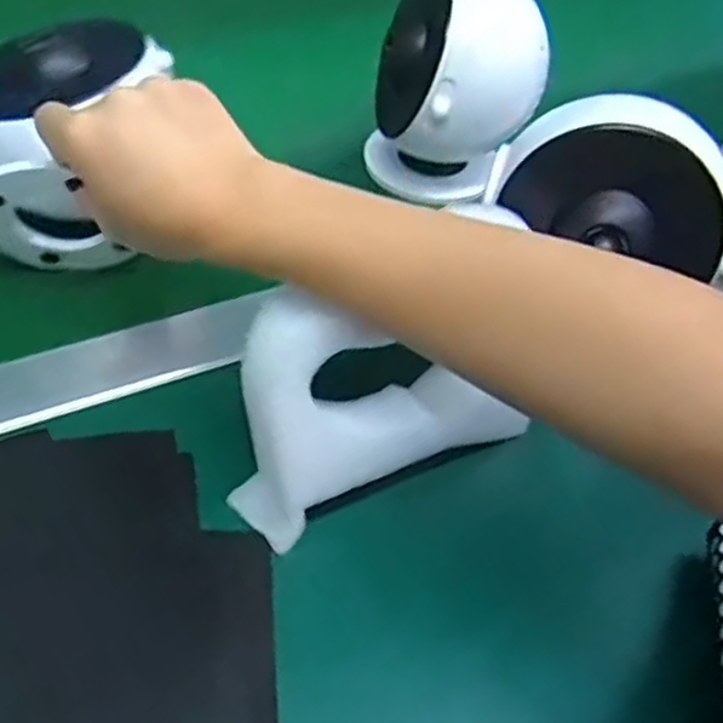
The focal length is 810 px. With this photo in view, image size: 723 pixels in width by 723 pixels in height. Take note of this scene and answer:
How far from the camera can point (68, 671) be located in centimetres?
29.4

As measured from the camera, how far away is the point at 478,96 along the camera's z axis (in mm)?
439

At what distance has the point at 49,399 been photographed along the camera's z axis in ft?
1.421

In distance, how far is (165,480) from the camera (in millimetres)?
348

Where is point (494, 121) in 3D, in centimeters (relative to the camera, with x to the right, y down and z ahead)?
(7.4, -13.4, 45.5)

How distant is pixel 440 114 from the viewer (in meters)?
0.428

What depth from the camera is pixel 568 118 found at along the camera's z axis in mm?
377

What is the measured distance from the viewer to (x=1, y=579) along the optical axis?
314 mm

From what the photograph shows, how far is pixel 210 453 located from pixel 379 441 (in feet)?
0.247

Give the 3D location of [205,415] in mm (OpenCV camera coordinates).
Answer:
(-70, 24, 362)

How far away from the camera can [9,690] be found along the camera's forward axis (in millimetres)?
288

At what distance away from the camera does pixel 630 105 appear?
0.363 metres

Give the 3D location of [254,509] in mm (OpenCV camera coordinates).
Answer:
(-45, 62, 340)

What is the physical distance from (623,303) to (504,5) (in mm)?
262
